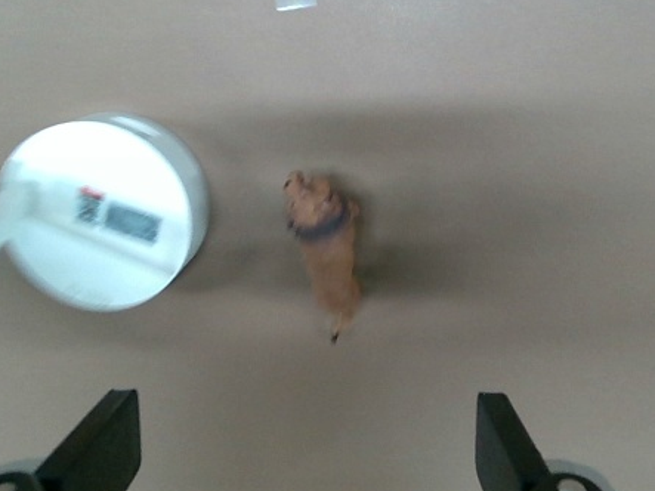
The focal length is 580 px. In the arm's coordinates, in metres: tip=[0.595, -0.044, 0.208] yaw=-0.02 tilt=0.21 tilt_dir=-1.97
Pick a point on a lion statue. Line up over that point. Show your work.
Lion statue: at (324, 249)
Where the gripper would land: (348, 224)
Offset right in the image ≈ -0.013 m
Offset up in the image ≈ -0.011 m
Image right, in the arm's axes = (cos(yaw), sin(yaw)) = (cos(-0.02), sin(-0.02)) = (1.000, -0.020)
Image up, in the arm's axes = (-sin(yaw), cos(yaw)) = (0.020, 1.000)
Move = offset right × image right + offset up × image up = -0.013 × (1.000, -0.020) + (-0.011) × (0.020, 1.000) = (-0.013, -0.011) m
New position = tip + move = (0.595, -0.044) + (-0.013, -0.011) = (0.582, -0.055) m
Length of the move = √((-0.013)² + (-0.011)²) = 0.017 m
Lined up before moving (within 0.02 m)? 0.017 < 0.02, so yes
